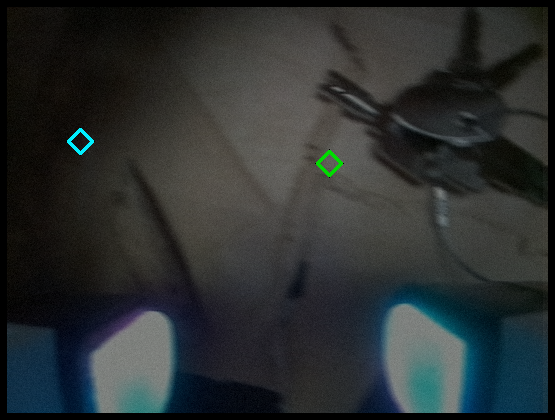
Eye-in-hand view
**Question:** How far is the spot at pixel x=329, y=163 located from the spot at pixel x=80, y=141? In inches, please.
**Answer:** 3.9 in

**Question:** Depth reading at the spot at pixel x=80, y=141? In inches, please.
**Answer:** 4.3 in

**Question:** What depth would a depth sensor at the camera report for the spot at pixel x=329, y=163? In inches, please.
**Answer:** 4.0 in

